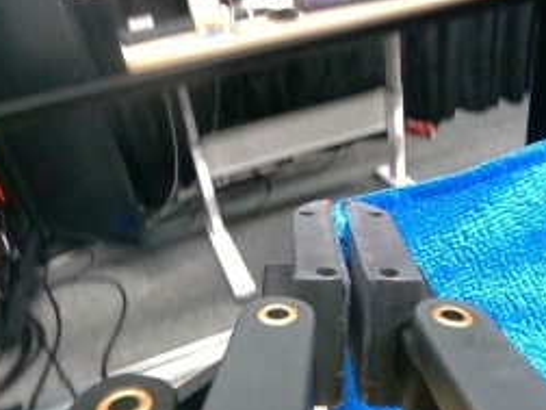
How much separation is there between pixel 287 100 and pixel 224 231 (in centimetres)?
67.5

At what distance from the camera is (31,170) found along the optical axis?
64.09 inches

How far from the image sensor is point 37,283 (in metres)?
1.66

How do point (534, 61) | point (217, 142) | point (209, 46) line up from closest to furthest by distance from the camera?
point (209, 46)
point (534, 61)
point (217, 142)

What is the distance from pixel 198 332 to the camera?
1340 millimetres

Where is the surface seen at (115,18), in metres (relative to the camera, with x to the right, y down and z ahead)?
(-0.540, -0.642, 1.650)

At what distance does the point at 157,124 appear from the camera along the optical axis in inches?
72.14

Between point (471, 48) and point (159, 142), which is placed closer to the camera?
point (159, 142)

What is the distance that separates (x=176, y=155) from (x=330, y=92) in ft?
2.37

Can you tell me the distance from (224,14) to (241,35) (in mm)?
78

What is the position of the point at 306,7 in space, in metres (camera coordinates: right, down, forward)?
(0.088, -0.515, 1.234)

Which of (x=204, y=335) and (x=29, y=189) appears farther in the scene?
(x=29, y=189)

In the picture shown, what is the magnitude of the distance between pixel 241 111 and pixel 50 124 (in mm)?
759

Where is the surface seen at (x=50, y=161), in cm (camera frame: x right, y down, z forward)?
(-71.4, -13.9, 154.2)

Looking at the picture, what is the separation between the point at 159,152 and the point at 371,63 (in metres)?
1.00

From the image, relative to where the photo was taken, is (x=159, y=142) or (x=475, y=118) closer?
(x=159, y=142)

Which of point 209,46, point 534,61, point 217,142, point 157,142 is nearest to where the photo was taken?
point 209,46

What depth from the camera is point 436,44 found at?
2.18 m

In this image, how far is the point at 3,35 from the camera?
1.35 meters

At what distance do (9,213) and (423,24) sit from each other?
146.9 centimetres

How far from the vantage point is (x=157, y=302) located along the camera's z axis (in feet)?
4.88

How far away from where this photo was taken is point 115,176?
4.592 feet

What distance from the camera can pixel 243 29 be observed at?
1.16m
